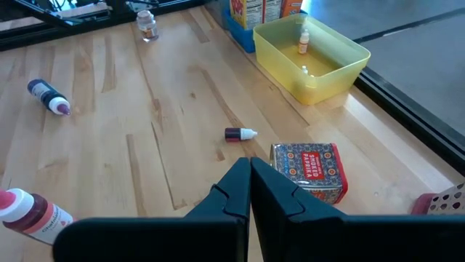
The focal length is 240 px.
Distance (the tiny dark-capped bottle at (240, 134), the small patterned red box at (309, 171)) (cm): 11.8
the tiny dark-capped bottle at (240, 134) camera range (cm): 35.2
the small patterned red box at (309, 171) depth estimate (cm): 27.3
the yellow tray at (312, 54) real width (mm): 206
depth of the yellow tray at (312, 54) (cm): 48.9
